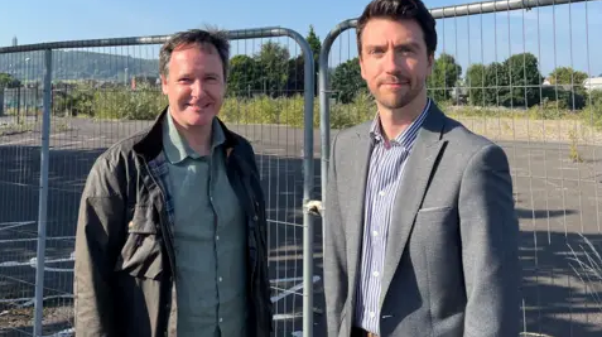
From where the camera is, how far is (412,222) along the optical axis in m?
1.71

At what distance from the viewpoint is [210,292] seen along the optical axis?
7.45ft

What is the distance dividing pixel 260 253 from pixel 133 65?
1.81 meters

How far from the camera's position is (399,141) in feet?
6.12

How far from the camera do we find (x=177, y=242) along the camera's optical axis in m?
2.25

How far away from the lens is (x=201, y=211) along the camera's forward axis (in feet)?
7.49

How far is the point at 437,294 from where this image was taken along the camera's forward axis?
1.69 metres

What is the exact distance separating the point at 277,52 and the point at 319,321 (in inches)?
114

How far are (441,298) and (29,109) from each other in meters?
3.41

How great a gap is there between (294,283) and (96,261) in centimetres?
453

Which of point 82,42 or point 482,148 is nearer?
point 482,148

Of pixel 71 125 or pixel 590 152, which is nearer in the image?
pixel 590 152

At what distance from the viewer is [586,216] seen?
10.2 feet

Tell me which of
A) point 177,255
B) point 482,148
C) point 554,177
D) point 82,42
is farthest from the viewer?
point 82,42

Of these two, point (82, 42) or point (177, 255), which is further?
point (82, 42)

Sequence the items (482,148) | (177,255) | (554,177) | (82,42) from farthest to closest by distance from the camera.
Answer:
(82,42), (554,177), (177,255), (482,148)

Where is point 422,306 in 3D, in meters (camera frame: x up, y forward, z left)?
(-0.38, 1.71, -0.33)

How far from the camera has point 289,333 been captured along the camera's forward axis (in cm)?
542

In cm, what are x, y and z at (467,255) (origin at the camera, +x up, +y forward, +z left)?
(-23, 165, -44)

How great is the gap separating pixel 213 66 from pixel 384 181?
2.71 feet

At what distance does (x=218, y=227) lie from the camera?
230 centimetres

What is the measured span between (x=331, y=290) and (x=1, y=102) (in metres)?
3.46

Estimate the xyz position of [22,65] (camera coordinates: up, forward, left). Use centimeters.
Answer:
(73, 423, 197)
